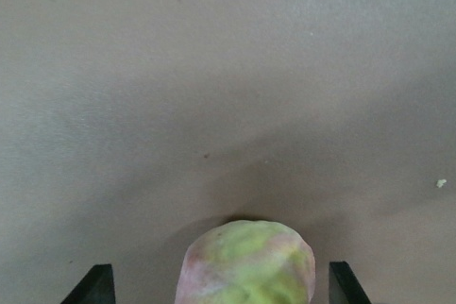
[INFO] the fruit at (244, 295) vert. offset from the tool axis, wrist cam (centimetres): 0.4 down
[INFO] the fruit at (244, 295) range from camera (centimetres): 15.1
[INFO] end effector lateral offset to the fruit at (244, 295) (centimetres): 1.0 right
